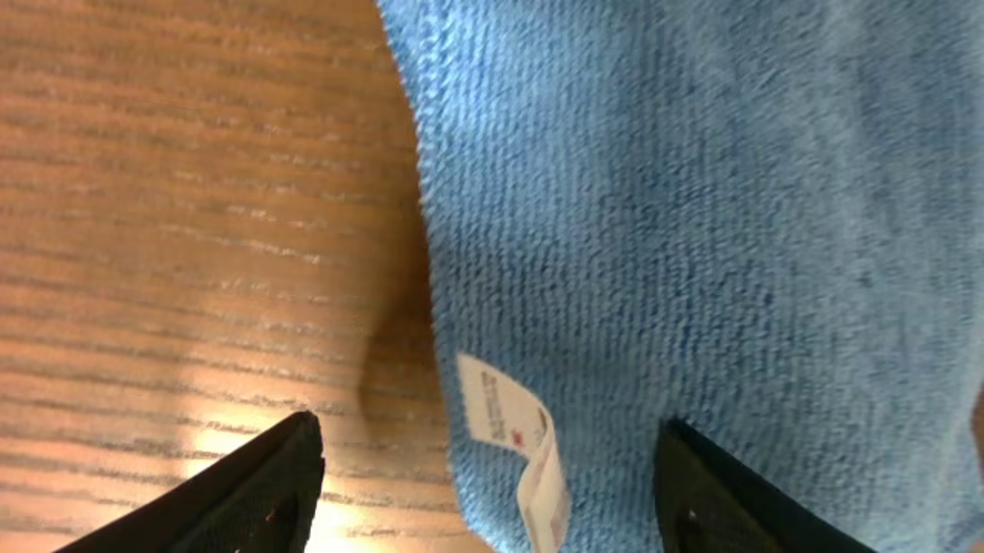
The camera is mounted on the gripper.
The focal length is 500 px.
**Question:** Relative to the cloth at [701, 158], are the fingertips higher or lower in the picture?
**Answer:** lower

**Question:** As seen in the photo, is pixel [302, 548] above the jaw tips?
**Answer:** no

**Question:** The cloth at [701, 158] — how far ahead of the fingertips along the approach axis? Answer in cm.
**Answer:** 2.7 centimeters

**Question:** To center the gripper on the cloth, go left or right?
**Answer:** right

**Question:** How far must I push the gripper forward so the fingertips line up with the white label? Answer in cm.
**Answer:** 1.2 centimeters

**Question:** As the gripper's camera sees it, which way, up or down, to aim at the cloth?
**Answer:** up

